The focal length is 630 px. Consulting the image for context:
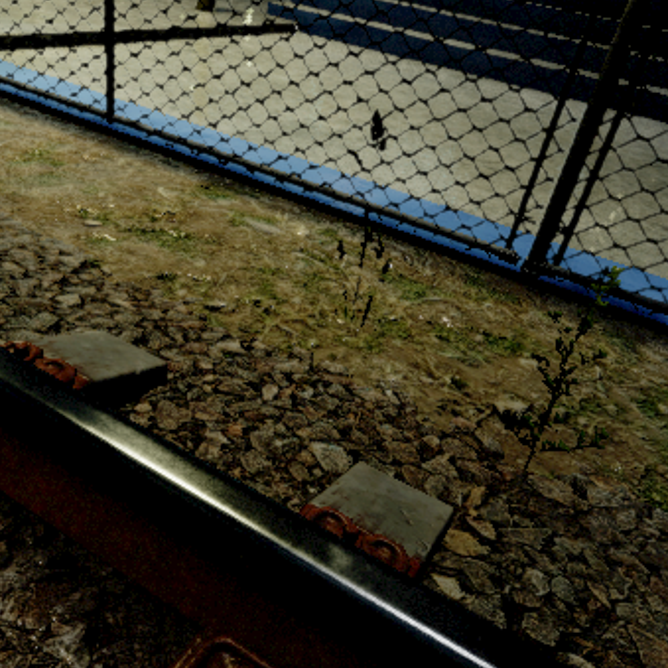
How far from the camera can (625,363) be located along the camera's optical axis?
89.5 inches

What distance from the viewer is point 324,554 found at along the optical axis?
2.69 ft

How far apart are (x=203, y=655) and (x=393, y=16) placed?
8249mm

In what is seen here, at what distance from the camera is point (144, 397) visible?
1.50m

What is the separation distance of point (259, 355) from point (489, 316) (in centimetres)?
98

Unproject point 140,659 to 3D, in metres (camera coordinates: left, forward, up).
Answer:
(0.30, 0.93, -0.50)

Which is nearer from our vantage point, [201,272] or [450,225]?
[201,272]

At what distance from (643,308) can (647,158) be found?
116 inches

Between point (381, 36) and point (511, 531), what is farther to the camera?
point (381, 36)

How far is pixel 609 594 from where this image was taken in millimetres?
1276

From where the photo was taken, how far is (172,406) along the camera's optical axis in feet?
4.84

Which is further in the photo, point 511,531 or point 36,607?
point 511,531

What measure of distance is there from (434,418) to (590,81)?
6157 mm

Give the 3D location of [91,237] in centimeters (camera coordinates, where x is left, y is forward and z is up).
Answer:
(92, 234, 36)

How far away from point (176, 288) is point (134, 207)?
71cm

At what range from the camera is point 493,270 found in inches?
107

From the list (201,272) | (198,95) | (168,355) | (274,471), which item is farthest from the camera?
(198,95)

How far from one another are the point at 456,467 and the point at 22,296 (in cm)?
132

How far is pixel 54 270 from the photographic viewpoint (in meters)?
2.05

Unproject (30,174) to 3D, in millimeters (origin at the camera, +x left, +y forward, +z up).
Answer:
(1356, 2751, 705)

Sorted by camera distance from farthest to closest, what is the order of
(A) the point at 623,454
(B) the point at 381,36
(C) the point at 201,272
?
(B) the point at 381,36 > (C) the point at 201,272 > (A) the point at 623,454

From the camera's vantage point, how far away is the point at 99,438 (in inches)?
36.3

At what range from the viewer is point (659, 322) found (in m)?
2.52
